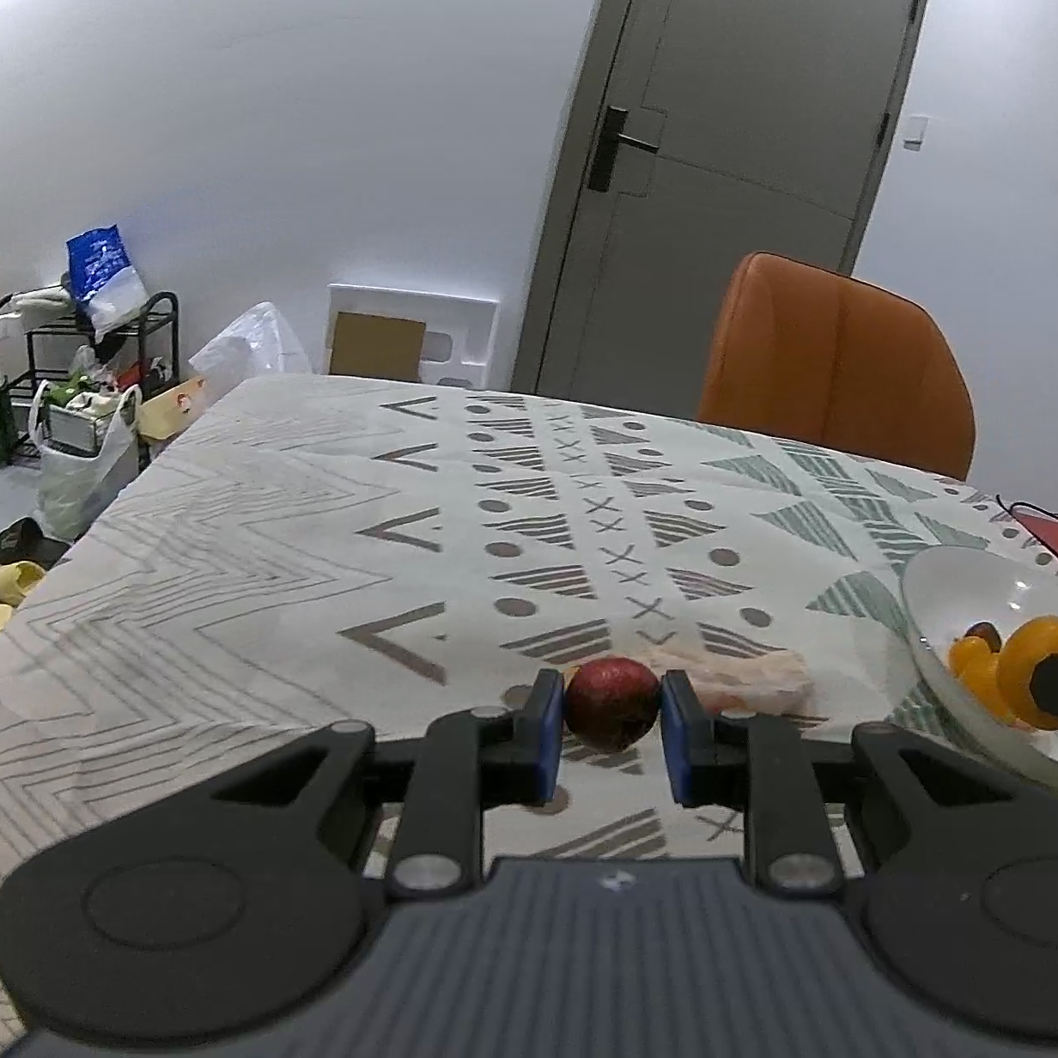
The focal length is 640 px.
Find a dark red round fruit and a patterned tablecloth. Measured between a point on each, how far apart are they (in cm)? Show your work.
Dark red round fruit: at (612, 704), depth ≈ 13.4 cm
Patterned tablecloth: at (297, 545), depth ≈ 28.2 cm
Difference in the image plane ≈ 15.6 cm
Depth difference = 28.2 − 13.4 = 14.8 cm
Distance = √(difference in the image plane² + depth difference²) = √(15.6² + 14.8²) = 21.5 cm
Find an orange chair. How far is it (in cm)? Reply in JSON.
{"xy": [838, 365], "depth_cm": 84.5}
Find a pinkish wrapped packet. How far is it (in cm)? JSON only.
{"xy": [752, 678], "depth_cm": 26.0}
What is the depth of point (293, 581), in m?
0.257
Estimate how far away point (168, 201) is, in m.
1.226
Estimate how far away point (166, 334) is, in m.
1.390
